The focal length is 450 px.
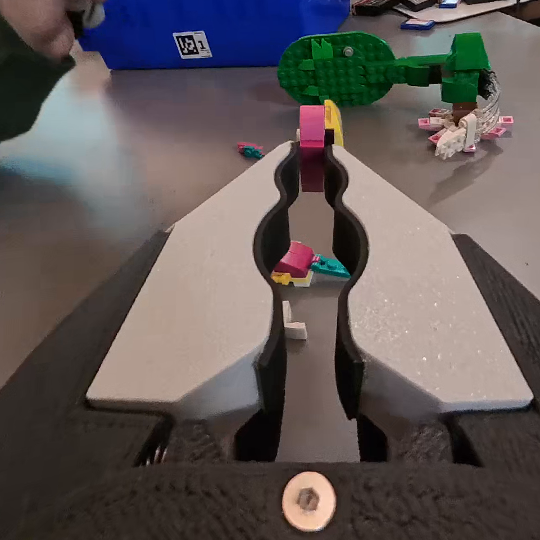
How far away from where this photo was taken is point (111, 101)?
18.43 inches

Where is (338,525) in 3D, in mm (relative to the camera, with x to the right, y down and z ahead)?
(8, 27, 54)

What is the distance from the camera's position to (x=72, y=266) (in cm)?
28.3

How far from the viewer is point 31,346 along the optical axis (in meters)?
0.245

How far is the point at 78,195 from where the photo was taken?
0.343m

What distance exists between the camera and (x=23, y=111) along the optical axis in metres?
0.364

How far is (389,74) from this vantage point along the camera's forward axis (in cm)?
32.1

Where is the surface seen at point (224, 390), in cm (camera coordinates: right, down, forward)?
(-0.6, 1.7, 7.2)

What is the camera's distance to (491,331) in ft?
0.243

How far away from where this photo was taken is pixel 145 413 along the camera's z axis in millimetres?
70

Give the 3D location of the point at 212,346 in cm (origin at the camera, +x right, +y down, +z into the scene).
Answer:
(-0.9, 1.1, 7.7)

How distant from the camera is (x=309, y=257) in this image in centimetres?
22.9
